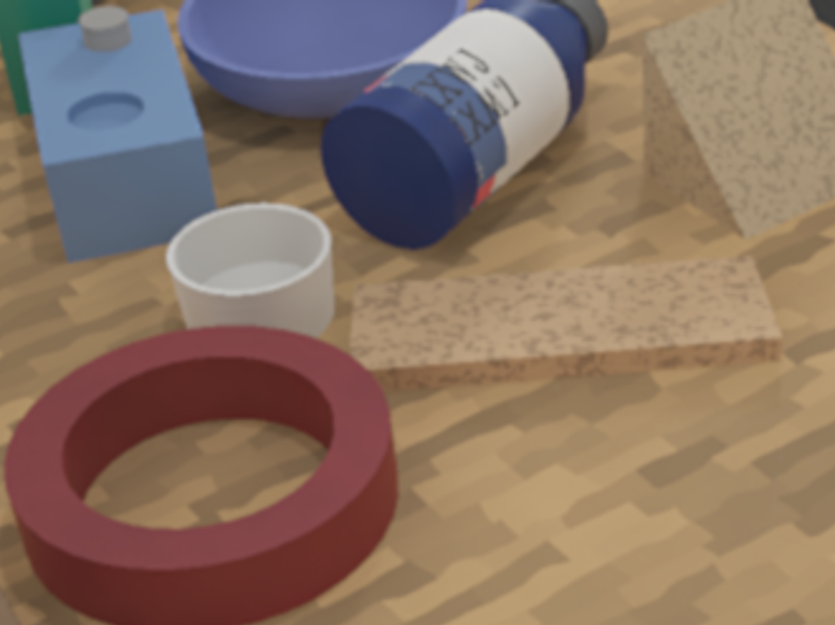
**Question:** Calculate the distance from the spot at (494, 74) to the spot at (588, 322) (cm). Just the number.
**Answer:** 10

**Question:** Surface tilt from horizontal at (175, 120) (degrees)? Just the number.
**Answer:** 0

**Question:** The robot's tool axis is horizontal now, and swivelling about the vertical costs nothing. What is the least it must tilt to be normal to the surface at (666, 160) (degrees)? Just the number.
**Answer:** 0

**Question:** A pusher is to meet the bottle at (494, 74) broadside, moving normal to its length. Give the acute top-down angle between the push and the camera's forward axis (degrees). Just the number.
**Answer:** 56

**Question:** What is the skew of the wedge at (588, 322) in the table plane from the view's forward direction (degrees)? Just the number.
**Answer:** 87

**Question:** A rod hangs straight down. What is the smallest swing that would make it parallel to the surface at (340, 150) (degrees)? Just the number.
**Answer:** 0

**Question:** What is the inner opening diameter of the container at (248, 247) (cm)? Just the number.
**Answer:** 5

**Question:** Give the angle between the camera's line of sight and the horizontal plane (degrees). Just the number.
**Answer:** 35

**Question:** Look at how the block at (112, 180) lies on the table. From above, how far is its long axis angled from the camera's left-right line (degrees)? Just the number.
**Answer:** 76

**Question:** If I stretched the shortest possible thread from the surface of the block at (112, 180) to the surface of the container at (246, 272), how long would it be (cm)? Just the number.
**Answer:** 3

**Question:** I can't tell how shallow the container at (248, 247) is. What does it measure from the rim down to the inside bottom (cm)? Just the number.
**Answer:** 2

